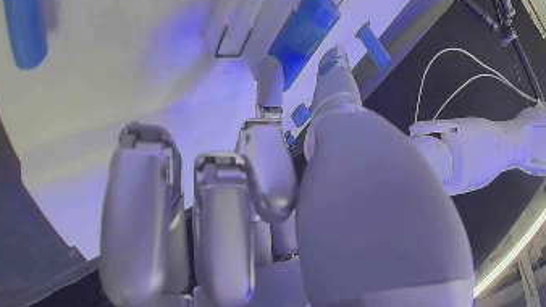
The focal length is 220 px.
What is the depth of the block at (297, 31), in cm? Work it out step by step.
True span ≈ 2.2 cm
Opposite edges: (286, 23), (317, 46)
Span in pixels = √((317 - 286)² + (46 - 23)²) = 39 px
Distance = focal length · true span / span in pixels = 220 · 2.2 / 39 = 12.4 cm
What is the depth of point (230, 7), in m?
0.095
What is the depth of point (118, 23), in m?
0.067
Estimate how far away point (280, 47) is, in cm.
13.0
